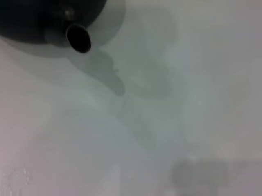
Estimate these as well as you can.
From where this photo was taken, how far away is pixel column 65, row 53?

around 0.246 m

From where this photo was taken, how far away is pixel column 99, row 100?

around 0.236 m

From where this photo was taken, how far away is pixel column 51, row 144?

around 0.215 m

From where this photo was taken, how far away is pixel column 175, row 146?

around 0.232 m

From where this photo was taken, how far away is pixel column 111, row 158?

around 0.218 m

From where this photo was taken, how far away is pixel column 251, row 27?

around 0.299 m

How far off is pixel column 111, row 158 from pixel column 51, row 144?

around 0.053 m

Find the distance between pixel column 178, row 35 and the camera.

around 0.276 m

